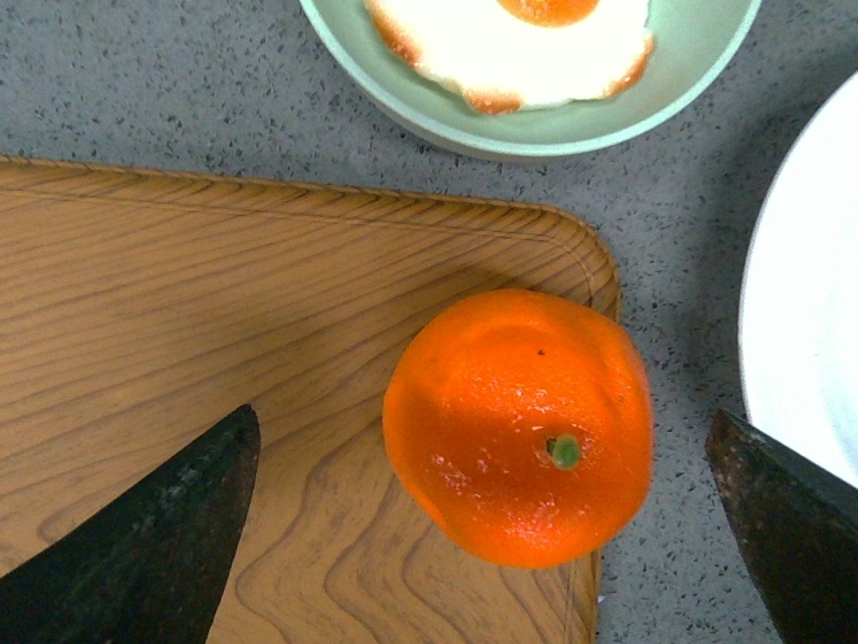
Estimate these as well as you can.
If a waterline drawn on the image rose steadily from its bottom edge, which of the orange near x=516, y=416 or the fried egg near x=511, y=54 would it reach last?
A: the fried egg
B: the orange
A
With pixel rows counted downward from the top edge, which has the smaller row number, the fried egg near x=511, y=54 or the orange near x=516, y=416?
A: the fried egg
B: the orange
A
